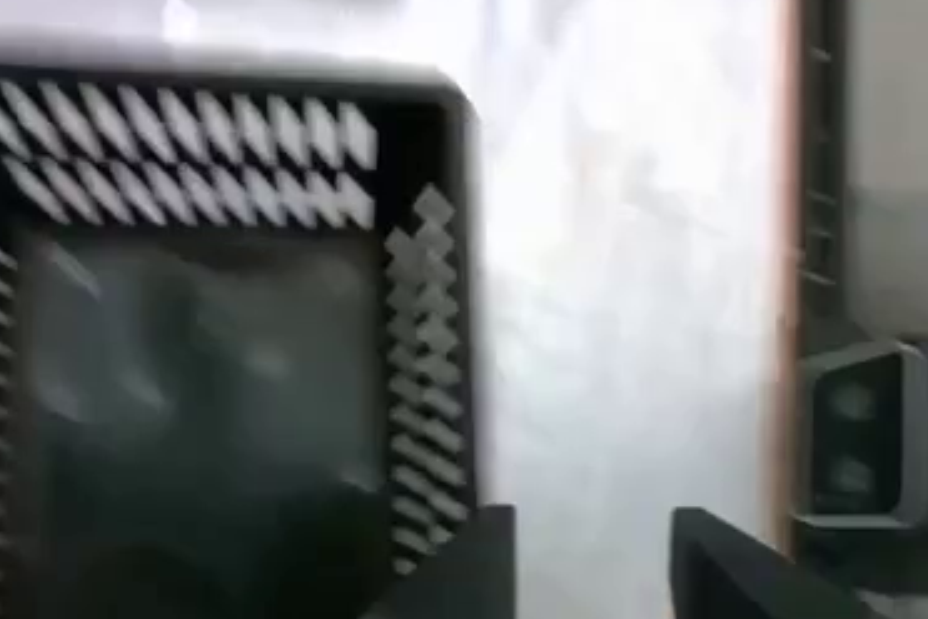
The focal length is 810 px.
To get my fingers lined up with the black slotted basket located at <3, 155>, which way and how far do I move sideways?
Left by 126 mm
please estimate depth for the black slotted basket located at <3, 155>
178 mm
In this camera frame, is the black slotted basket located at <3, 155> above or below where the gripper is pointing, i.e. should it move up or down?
Up
